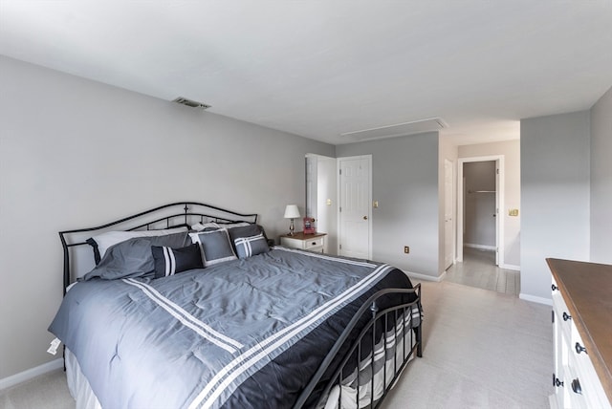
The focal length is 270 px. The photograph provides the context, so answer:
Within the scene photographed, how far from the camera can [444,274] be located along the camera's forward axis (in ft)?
14.6

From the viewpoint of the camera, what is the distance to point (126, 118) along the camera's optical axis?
2547 millimetres

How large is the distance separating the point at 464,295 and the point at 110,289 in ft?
13.1

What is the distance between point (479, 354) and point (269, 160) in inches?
131

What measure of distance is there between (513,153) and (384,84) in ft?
12.5

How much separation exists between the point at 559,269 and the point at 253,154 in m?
3.33

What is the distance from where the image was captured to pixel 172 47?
1.82 metres

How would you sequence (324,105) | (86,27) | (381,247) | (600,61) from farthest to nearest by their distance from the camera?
(381,247), (324,105), (600,61), (86,27)

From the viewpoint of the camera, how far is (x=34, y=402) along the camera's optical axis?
72.1 inches

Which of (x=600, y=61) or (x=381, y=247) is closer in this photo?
(x=600, y=61)

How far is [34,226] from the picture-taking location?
207 cm

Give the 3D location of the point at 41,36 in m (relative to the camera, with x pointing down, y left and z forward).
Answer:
(-1.08, 1.71, 1.72)

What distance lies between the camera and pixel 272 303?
1.66m

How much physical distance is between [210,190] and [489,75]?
9.92 feet

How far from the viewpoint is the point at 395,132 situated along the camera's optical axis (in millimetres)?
4164

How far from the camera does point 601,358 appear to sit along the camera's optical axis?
725mm

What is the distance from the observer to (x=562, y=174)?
10.6 ft

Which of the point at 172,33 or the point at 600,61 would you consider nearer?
the point at 172,33

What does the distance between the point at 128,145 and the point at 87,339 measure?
174cm

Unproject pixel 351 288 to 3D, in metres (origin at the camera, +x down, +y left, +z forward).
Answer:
(0.60, -0.33, 1.92)

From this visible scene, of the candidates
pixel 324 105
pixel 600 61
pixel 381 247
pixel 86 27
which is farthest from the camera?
pixel 381 247

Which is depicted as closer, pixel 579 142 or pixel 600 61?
pixel 600 61

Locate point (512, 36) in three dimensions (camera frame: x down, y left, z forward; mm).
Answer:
(-1068, -1312, 1695)
